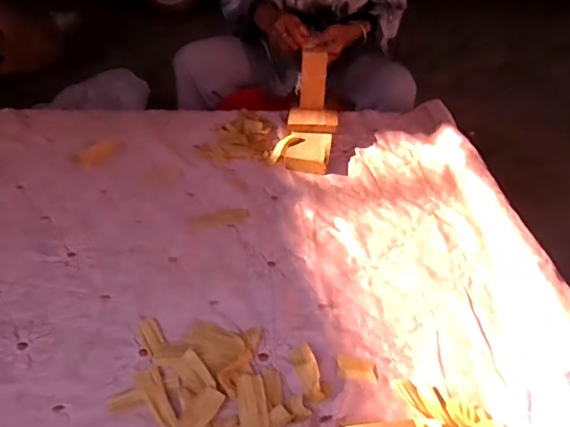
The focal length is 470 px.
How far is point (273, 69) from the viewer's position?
1186 mm

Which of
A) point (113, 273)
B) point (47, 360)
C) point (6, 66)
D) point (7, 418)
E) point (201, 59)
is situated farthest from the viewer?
point (6, 66)

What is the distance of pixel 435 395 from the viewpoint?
48.5cm

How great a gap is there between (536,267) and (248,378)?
391mm

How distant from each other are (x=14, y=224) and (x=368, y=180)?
0.534 metres

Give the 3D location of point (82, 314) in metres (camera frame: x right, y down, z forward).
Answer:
(-0.239, 0.119, 0.553)

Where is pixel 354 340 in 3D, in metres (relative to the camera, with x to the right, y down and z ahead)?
(0.080, 0.145, 0.537)

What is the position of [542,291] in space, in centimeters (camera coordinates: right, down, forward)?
(31.3, 9.6, 57.7)

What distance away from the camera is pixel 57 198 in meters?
0.709

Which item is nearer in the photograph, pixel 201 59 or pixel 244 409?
pixel 244 409

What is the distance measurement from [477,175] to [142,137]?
565mm

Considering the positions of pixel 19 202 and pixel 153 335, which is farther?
pixel 19 202

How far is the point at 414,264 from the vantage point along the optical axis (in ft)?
2.084

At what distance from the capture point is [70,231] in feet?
2.160

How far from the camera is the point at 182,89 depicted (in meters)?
1.123

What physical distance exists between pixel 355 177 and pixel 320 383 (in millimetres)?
384

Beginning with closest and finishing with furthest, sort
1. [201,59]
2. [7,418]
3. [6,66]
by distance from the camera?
[7,418] → [201,59] → [6,66]

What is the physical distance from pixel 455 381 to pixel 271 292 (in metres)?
0.231

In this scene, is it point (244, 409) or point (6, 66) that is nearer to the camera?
point (244, 409)

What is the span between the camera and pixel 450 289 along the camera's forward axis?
23.74 inches

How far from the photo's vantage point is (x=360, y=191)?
2.480 feet

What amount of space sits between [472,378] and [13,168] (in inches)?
28.83

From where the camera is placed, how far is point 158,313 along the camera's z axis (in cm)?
55.5
